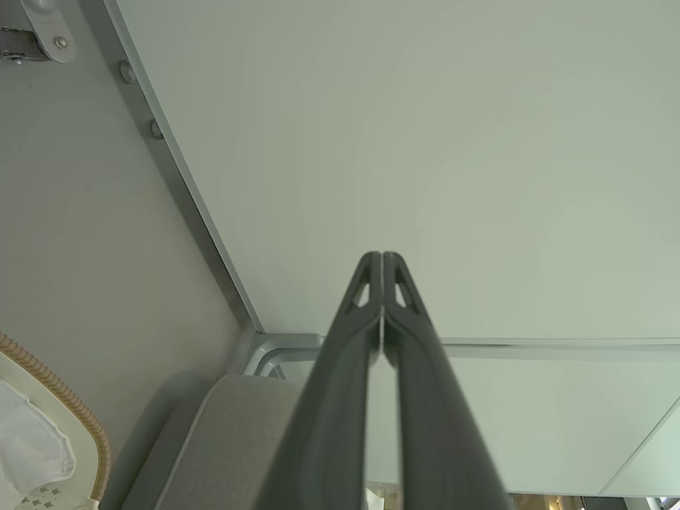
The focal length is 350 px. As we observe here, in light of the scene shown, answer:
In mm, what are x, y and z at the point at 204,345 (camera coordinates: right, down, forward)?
(-302, 203, 808)

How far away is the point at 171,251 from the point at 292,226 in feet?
0.816

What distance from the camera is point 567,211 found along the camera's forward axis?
55.6cm

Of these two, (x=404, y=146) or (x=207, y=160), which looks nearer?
(x=404, y=146)

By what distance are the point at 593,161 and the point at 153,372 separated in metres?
0.840

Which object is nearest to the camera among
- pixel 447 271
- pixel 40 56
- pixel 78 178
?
pixel 40 56

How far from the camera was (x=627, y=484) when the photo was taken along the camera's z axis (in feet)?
3.977

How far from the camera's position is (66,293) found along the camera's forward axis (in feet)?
1.680

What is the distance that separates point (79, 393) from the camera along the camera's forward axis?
527 millimetres

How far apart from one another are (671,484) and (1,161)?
2.145 m

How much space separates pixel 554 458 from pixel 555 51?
4.175 ft

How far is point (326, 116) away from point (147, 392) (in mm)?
578

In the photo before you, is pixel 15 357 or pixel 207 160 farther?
pixel 207 160

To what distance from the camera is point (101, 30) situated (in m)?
0.555

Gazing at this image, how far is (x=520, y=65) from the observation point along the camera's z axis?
438mm

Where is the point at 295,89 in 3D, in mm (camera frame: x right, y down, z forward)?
(-67, -251, 519)

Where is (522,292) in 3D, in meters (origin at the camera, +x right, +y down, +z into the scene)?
(0.382, 0.080, 0.691)

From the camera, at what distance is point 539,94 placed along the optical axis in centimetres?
45.4

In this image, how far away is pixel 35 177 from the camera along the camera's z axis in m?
0.470

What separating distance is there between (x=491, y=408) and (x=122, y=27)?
1.185 metres

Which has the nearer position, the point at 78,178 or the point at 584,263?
the point at 78,178

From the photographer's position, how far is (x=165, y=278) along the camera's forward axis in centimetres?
69.7

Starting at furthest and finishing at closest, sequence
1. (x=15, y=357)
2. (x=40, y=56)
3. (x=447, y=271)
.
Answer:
(x=447, y=271)
(x=40, y=56)
(x=15, y=357)
